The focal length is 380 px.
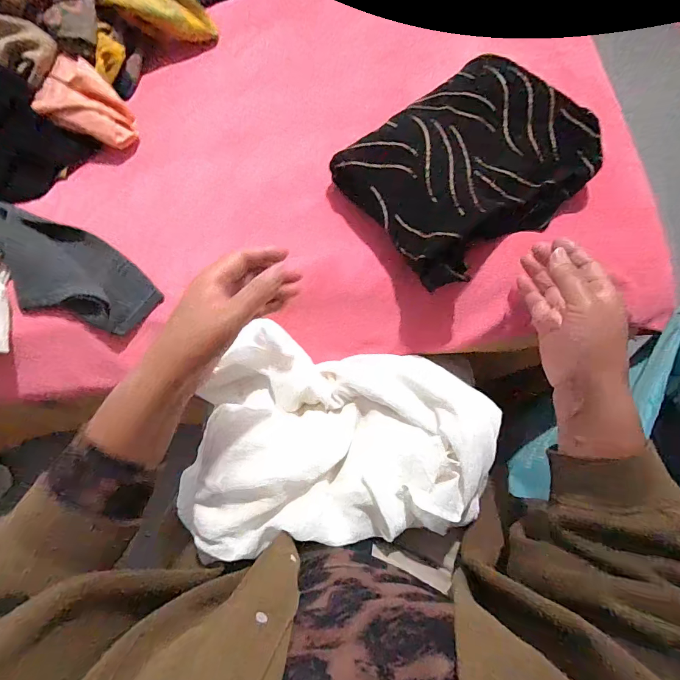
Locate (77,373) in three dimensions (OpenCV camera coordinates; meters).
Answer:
(-0.325, 0.042, 0.472)

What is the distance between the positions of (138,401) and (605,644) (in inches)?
13.88

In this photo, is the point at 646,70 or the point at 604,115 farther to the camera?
the point at 646,70

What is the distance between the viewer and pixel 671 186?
5.340 feet

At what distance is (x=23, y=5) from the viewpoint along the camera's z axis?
471mm

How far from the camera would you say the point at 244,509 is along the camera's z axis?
0.388 m

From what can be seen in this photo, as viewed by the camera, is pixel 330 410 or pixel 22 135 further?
pixel 22 135

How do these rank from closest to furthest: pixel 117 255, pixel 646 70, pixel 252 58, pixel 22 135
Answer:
pixel 117 255 < pixel 22 135 < pixel 252 58 < pixel 646 70

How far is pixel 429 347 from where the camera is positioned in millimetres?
474

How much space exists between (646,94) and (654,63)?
0.098 meters

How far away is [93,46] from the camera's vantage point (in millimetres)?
500

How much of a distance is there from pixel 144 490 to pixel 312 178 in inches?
15.92

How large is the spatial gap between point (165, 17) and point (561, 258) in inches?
24.57

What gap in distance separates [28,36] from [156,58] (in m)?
0.150

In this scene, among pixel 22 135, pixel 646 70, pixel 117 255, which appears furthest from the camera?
pixel 646 70

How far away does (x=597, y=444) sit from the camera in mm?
323

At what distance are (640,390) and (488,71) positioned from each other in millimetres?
457

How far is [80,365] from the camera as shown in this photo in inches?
18.51

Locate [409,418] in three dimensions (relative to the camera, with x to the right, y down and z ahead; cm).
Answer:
(7.8, 8.9, 42.9)

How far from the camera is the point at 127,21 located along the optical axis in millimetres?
527

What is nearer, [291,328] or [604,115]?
[291,328]

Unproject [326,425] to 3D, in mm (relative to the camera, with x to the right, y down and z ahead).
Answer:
(-16, 101, 453)

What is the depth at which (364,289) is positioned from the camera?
1.511ft
